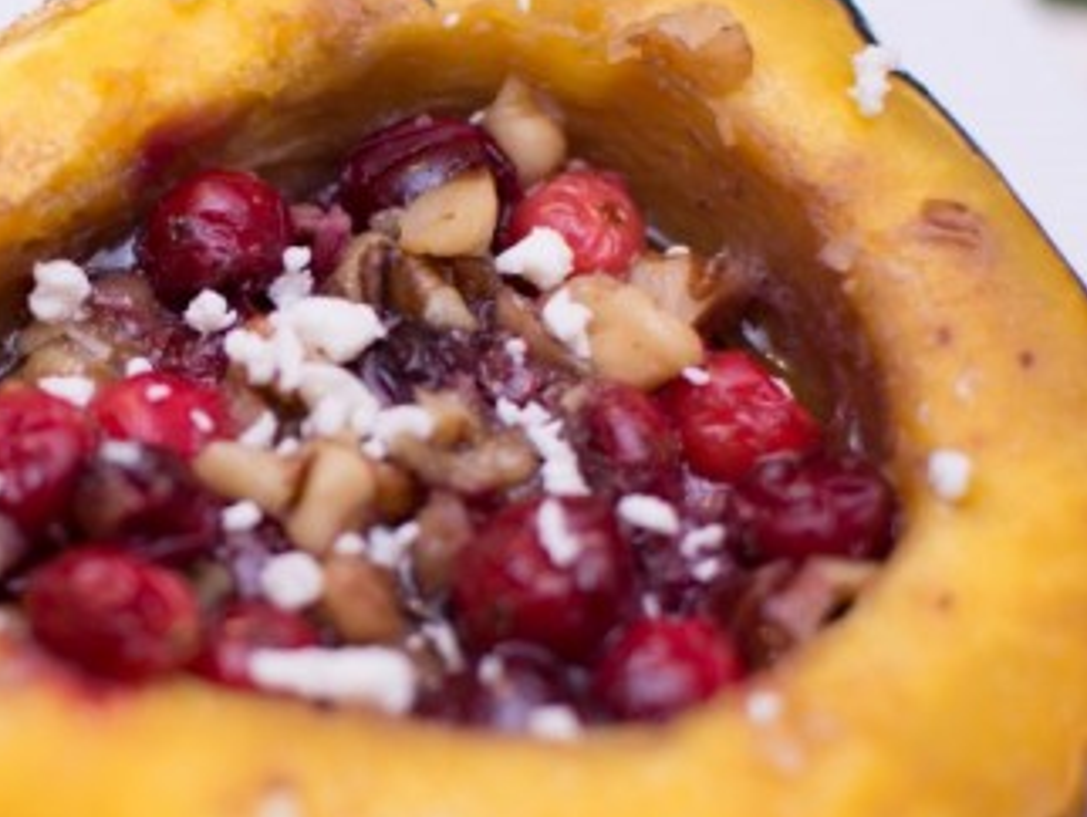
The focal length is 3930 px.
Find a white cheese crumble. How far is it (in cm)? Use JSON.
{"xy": [339, 673], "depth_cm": 30.8}
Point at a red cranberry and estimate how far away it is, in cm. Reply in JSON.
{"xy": [541, 582], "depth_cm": 31.4}
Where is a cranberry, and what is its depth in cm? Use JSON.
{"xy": [113, 612], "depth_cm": 30.6}
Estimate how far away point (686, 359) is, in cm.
34.0
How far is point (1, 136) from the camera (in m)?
0.346
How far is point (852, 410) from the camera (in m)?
0.342
